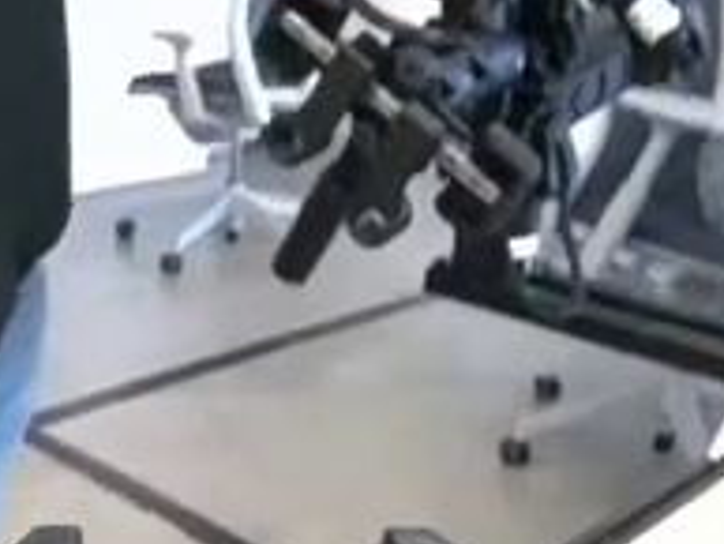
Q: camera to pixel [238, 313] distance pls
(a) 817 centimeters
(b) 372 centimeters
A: b
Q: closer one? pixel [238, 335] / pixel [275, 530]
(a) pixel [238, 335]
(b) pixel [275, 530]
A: b
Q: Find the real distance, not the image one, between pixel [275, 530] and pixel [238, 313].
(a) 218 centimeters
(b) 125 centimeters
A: b
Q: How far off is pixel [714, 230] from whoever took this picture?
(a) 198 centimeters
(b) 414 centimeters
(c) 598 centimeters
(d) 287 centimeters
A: d
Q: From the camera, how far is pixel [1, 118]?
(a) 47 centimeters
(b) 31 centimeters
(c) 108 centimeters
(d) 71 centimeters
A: d
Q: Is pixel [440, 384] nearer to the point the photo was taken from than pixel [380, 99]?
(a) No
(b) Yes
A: a
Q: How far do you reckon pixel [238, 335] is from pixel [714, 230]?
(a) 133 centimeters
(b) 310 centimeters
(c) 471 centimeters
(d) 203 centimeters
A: a
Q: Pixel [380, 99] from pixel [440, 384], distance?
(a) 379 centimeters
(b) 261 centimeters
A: b
